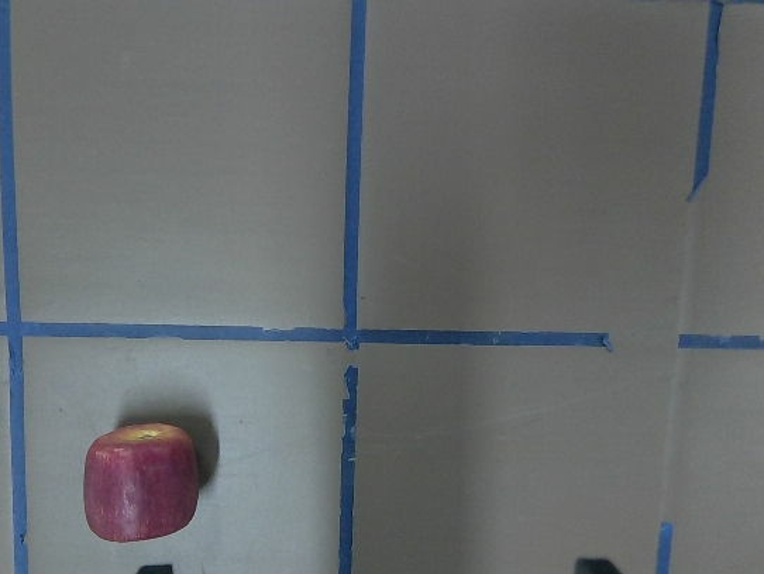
> Give your best guess for how wide the apple at pixel column 141, row 485 is. In millimetres, please.
72 mm
> camera to the apple at pixel column 141, row 485 distance pls
In millimetres, please.
411 mm
